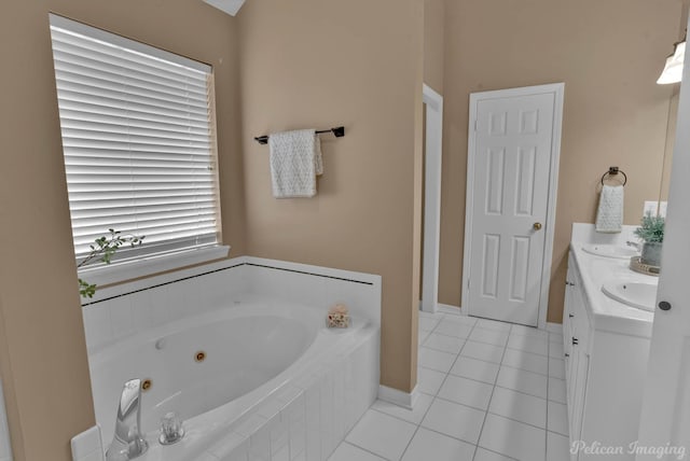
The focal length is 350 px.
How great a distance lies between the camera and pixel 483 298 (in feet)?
10.9

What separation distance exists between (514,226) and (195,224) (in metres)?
2.61

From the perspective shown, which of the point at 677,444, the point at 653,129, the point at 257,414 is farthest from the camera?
the point at 653,129

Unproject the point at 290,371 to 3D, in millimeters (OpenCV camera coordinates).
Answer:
(-251, 649, 1609)

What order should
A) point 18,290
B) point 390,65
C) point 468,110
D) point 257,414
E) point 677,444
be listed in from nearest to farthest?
point 18,290 < point 677,444 < point 257,414 < point 390,65 < point 468,110

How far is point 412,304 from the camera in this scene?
2.01m

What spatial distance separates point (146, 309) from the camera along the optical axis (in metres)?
2.02

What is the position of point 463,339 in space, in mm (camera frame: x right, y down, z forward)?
(990, 917, 2924)

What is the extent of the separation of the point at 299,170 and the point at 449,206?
1.74 m

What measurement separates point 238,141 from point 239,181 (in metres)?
0.29

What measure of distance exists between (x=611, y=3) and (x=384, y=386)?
3.18 m

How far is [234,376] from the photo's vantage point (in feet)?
7.18

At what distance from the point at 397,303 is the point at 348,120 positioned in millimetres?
1110

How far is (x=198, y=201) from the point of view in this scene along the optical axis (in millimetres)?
2309

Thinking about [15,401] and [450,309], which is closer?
[15,401]

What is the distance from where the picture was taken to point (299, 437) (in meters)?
1.47

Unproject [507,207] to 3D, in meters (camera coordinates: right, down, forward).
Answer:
(1.44, -0.21, 3.10)

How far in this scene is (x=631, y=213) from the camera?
267cm

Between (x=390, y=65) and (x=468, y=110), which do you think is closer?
(x=390, y=65)

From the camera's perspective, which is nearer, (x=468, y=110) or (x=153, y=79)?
(x=153, y=79)

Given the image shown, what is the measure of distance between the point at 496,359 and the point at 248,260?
200cm

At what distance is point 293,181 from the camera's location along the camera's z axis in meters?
2.22

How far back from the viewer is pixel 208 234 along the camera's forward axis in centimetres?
239
